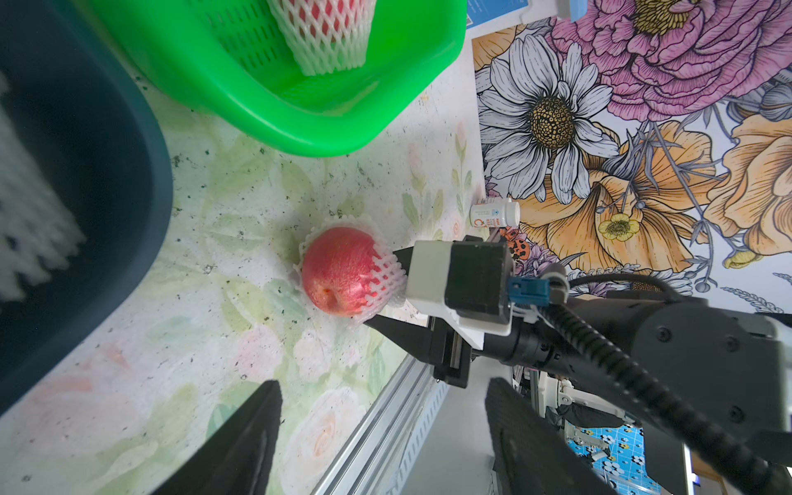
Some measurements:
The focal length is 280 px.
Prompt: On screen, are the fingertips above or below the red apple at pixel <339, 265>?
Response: below

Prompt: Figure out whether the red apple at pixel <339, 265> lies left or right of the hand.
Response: left

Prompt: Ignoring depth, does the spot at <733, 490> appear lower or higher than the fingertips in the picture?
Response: lower

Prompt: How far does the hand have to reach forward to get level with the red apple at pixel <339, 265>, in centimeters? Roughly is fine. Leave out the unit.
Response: 9

